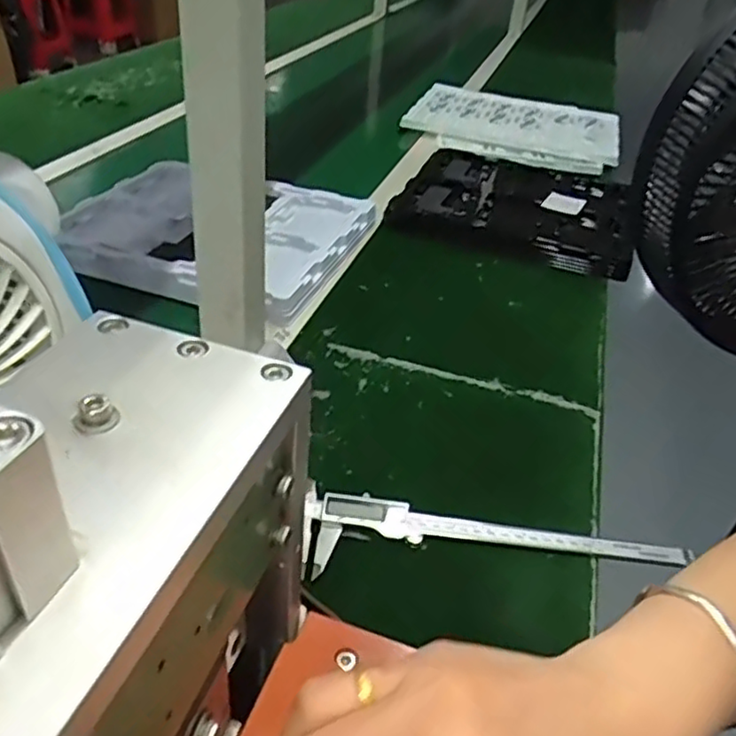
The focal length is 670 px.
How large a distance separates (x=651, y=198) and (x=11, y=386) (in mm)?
481

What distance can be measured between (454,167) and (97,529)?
0.920 meters

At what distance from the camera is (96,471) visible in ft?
0.565

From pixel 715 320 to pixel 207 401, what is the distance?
0.535 metres

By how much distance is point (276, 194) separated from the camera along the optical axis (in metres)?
0.864

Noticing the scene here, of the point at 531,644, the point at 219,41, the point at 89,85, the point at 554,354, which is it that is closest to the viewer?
the point at 219,41

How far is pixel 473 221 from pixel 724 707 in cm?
70.2

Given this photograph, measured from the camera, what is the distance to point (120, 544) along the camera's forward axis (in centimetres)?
15.7

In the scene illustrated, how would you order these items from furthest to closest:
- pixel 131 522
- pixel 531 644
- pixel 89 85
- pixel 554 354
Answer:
pixel 89 85 > pixel 554 354 > pixel 531 644 > pixel 131 522

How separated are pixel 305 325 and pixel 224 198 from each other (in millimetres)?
225

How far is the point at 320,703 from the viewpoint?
0.690 ft

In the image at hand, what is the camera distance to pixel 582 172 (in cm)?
109.7

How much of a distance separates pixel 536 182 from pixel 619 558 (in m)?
0.615

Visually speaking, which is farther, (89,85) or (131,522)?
(89,85)

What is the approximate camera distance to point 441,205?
2.948 ft

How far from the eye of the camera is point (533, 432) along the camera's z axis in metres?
0.586

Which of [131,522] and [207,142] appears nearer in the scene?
[131,522]

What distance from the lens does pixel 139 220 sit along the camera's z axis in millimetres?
770

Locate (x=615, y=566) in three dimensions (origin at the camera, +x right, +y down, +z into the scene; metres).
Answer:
(0.178, 0.143, 0.481)

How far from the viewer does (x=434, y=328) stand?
27.65 inches

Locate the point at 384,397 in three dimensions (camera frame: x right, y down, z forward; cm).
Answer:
(1.4, 2.6, 58.9)

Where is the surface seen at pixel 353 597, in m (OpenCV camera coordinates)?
(-0.010, 0.160, 0.468)
